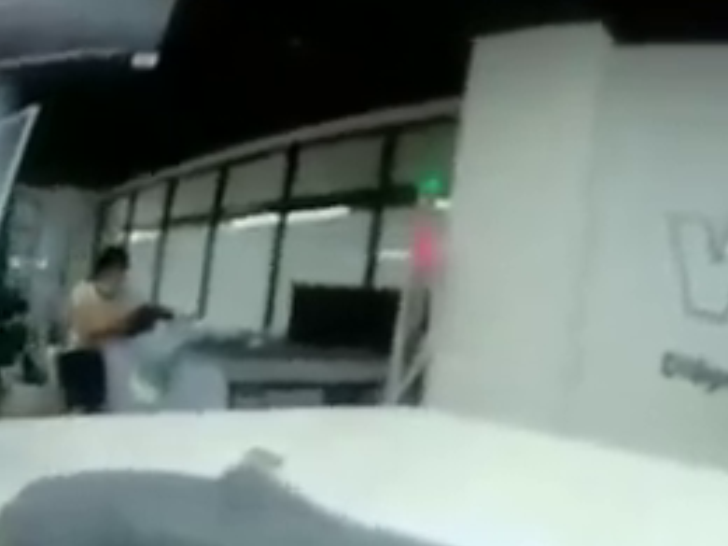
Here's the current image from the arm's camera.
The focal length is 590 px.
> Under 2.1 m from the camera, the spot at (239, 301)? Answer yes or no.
No
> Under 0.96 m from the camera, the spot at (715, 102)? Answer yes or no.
No
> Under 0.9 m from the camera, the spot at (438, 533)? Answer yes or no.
Yes
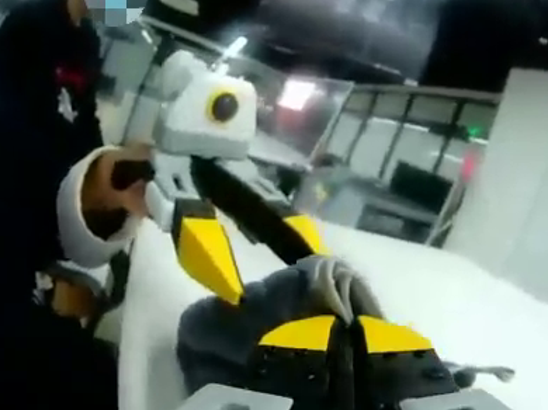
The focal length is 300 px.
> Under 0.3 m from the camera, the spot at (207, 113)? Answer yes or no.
Yes
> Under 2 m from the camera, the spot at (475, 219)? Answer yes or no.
No
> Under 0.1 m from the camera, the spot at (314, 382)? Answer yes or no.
Yes
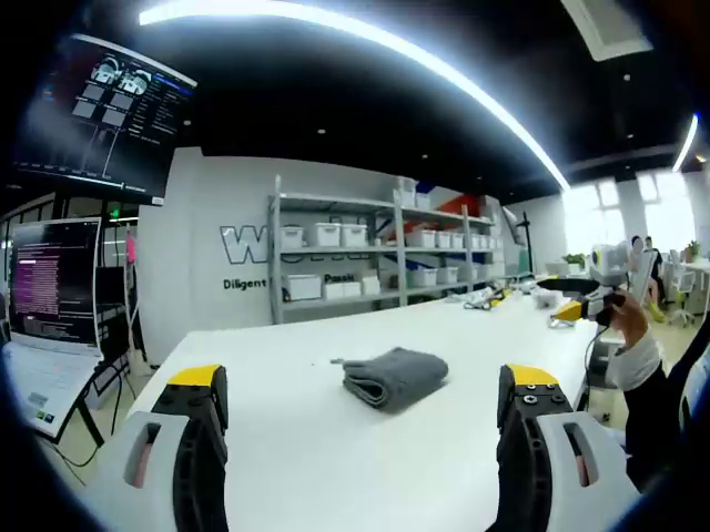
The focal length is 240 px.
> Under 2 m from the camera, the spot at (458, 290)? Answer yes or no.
No
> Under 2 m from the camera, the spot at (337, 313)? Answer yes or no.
No
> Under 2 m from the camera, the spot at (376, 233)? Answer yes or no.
No
